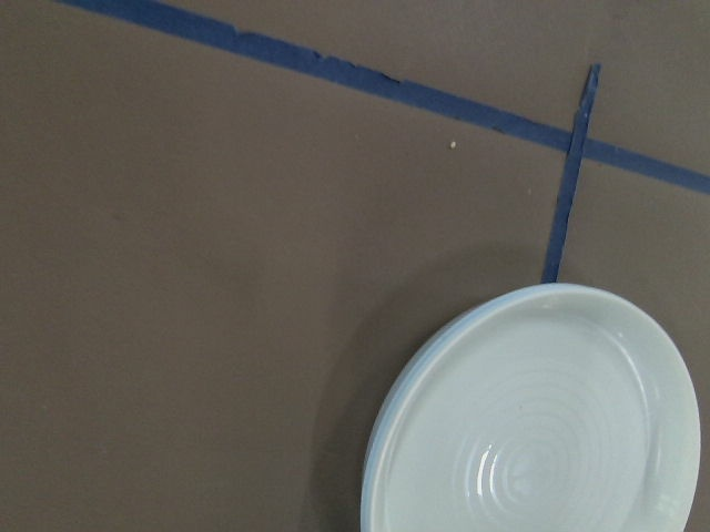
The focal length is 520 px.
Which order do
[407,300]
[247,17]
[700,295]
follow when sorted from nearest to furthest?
[247,17] → [407,300] → [700,295]

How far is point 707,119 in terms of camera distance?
0.28 meters

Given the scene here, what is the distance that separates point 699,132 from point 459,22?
152 mm

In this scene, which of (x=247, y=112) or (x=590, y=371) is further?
(x=590, y=371)

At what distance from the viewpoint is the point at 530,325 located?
24.0 centimetres

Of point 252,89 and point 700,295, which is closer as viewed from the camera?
point 252,89

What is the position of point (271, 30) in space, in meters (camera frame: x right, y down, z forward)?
(-0.031, -0.093, 0.197)

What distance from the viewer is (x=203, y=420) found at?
20.7 cm

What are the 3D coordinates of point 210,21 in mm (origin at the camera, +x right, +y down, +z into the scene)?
(-52, -92, 189)

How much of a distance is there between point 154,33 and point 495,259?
168 mm

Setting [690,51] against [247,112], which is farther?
[690,51]

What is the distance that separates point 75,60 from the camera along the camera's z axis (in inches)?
6.95

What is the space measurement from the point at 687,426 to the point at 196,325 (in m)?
0.25

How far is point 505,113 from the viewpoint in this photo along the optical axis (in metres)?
0.23

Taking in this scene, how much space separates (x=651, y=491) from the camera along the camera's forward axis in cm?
27.9

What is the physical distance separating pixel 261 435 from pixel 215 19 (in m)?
0.16

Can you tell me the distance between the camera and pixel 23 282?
0.18 metres

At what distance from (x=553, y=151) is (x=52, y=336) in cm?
22.5

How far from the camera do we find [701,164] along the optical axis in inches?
11.02

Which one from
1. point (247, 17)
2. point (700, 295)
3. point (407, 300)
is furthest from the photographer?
point (700, 295)

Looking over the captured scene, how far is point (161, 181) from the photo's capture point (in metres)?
0.19

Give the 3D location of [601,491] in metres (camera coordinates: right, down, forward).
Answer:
(0.128, 0.112, 0.270)

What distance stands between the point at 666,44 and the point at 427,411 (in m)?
0.22
